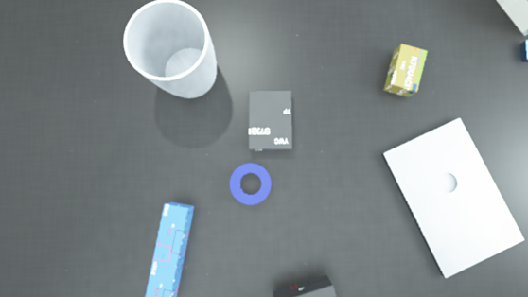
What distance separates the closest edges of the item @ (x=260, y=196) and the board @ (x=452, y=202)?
0.17 meters
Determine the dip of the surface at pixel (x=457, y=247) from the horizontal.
0°
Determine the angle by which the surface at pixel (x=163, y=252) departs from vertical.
90°
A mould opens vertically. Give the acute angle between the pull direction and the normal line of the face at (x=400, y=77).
0°
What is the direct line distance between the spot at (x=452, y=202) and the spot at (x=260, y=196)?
0.28 meters
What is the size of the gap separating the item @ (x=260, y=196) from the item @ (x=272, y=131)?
0.02 meters
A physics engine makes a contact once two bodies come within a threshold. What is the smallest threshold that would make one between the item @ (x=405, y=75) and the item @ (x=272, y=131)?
0.14 meters
